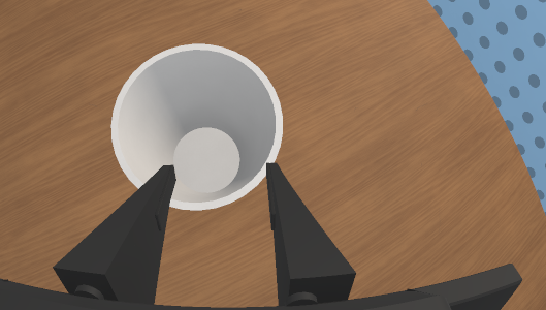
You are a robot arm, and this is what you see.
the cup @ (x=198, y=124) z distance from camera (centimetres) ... 21.3
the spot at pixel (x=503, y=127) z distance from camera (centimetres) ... 26.3
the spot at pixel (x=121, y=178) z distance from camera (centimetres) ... 20.8
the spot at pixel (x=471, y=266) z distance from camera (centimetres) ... 23.2
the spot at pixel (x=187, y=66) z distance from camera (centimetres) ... 14.8
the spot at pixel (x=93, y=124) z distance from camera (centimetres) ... 21.2
